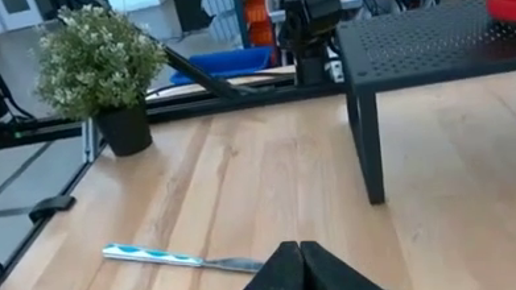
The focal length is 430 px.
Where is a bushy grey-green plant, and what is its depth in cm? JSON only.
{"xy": [102, 59], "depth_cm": 55.6}
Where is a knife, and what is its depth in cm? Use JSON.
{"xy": [116, 251], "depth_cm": 45.3}
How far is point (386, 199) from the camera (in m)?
0.448
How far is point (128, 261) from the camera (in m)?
0.449
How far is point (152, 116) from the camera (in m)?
0.751
